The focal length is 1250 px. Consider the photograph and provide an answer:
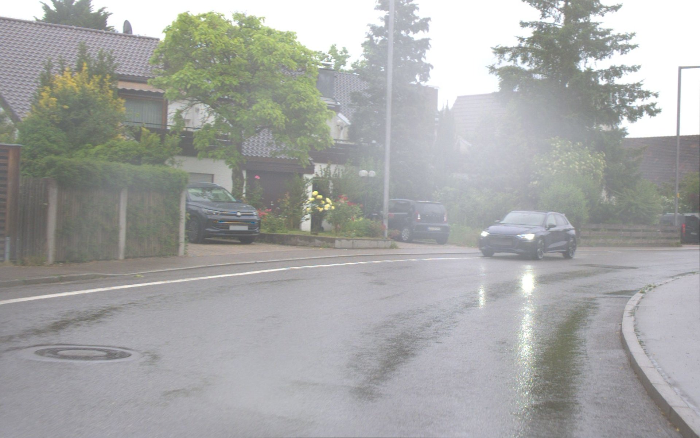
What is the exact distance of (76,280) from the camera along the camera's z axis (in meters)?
19.9

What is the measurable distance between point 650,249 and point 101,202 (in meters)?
30.7

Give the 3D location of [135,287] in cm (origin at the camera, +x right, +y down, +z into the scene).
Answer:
(-319, 109, 1873)

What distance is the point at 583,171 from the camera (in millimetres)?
51919

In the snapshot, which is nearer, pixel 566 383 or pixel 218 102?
pixel 566 383

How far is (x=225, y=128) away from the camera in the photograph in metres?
37.7

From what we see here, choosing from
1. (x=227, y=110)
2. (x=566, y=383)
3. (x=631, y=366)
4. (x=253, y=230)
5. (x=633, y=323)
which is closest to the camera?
(x=566, y=383)

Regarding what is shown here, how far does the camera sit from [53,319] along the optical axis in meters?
13.9

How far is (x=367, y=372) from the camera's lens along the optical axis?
10709 millimetres

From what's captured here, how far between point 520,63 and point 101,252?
36.9m

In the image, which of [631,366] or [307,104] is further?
[307,104]

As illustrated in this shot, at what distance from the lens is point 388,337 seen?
1340 cm

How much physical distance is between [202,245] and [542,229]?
34.7ft

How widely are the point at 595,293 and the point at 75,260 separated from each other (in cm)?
952

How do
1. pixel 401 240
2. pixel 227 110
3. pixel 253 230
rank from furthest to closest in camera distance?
pixel 227 110
pixel 401 240
pixel 253 230

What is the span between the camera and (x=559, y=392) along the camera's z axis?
10.0m

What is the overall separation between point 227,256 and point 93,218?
12.7 ft

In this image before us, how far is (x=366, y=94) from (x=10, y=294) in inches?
1371

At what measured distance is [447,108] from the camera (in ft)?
201

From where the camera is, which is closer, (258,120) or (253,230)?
(253,230)

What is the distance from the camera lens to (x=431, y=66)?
162ft

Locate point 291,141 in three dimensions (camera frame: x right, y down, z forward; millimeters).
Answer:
(-1816, -2333, 40191)

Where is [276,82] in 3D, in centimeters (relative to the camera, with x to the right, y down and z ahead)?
(-222, -406, 3874)
